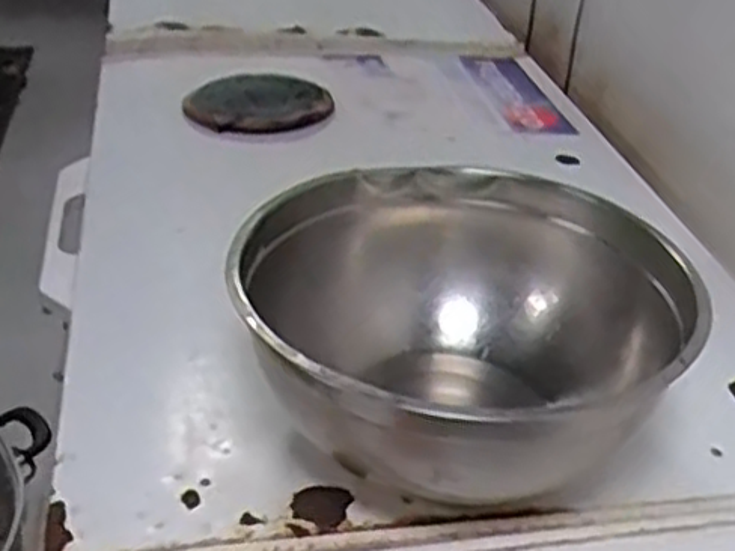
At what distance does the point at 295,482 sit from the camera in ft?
2.344

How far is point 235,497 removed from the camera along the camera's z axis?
70.4 cm

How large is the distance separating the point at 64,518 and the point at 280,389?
0.574ft

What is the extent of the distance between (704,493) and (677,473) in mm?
24

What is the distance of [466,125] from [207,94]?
15.66 inches

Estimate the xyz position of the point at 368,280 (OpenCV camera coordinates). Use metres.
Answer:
(0.001, 0.004, 0.820)

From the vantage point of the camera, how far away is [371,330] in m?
0.837

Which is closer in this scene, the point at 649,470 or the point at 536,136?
the point at 649,470

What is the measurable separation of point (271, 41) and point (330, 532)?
1354 millimetres

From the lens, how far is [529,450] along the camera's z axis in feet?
1.991

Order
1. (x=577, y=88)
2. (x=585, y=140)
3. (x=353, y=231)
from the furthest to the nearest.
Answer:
1. (x=577, y=88)
2. (x=585, y=140)
3. (x=353, y=231)

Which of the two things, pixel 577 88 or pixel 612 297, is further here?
pixel 577 88

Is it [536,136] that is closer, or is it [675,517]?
[675,517]

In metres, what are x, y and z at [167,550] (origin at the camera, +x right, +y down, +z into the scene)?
(-0.133, 0.183, 0.657)

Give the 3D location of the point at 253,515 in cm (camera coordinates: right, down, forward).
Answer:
(-7.9, 16.8, 68.9)

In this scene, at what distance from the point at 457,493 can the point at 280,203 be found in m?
0.300

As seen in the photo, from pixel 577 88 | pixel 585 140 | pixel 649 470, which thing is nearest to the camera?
pixel 649 470

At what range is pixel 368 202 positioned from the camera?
0.865m

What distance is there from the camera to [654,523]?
0.698m

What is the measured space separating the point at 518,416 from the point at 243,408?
263 mm

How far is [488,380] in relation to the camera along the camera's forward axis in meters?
0.859

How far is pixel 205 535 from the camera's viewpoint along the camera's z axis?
26.24 inches

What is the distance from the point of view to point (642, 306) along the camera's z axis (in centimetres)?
74.1
